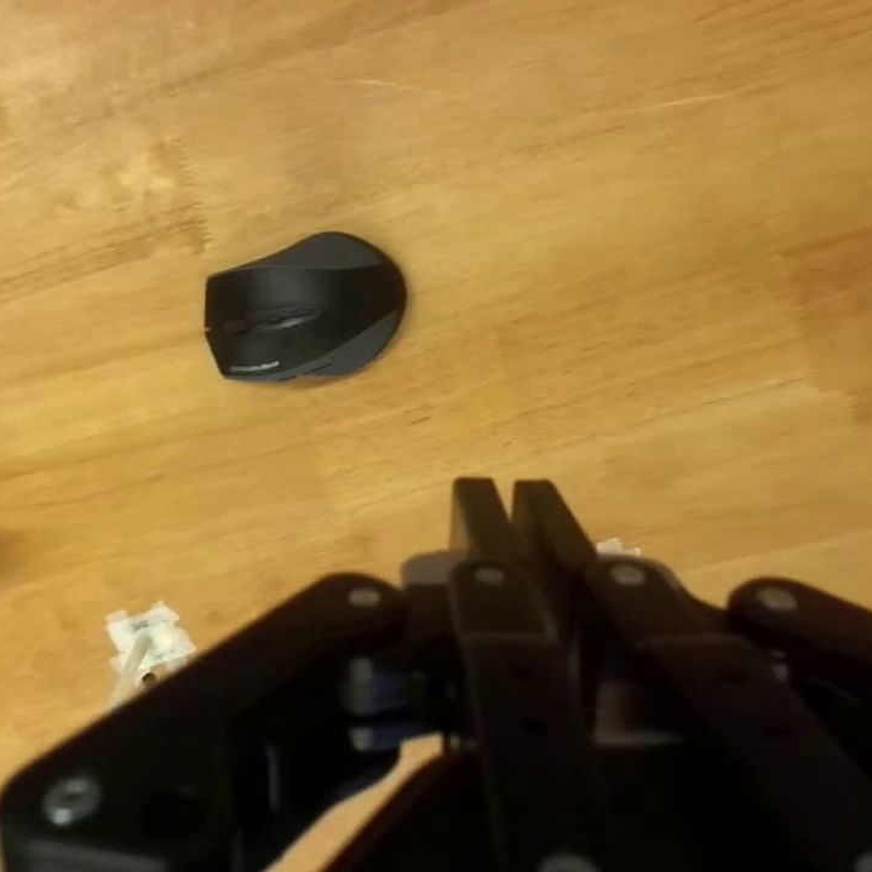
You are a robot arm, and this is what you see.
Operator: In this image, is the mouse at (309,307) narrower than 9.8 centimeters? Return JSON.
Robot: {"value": true}
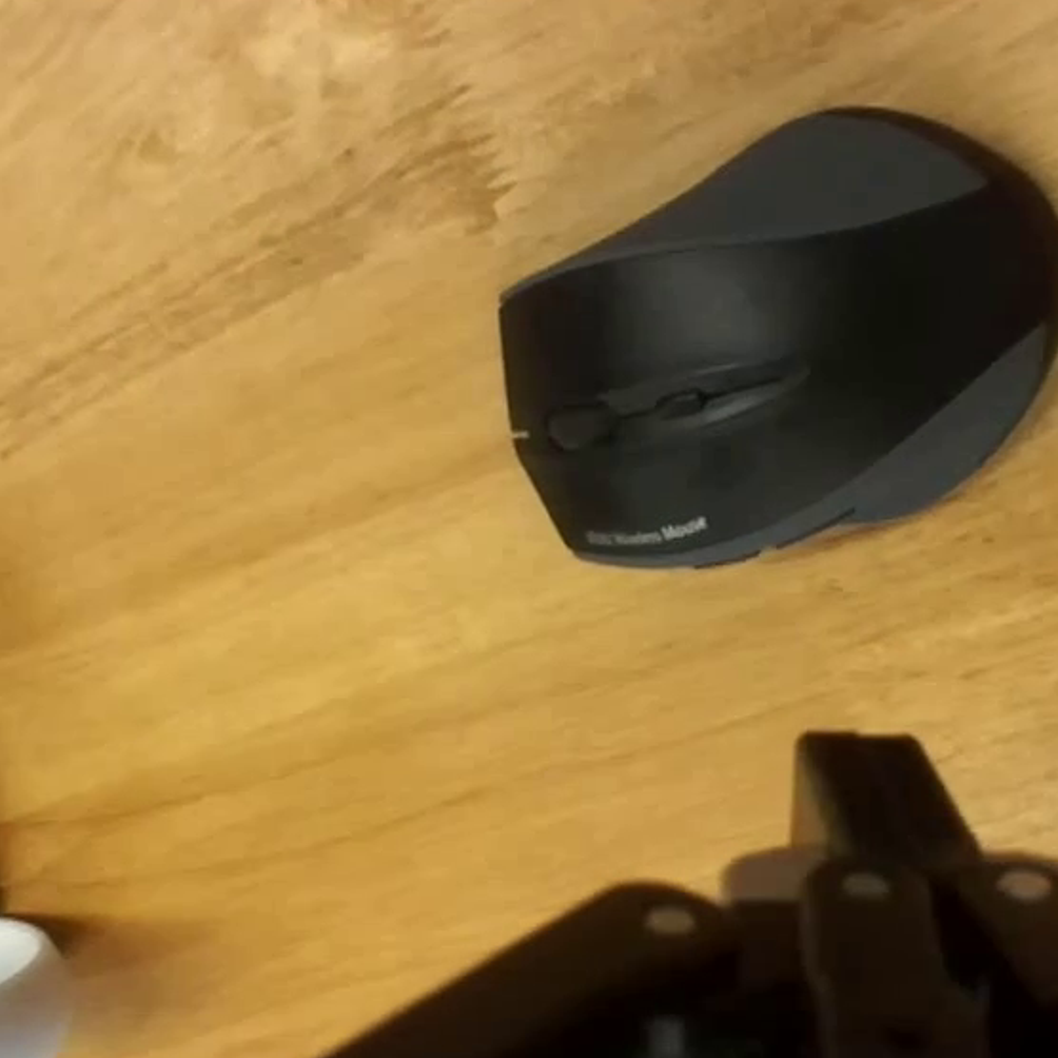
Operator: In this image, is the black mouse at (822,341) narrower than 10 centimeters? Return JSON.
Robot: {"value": true}
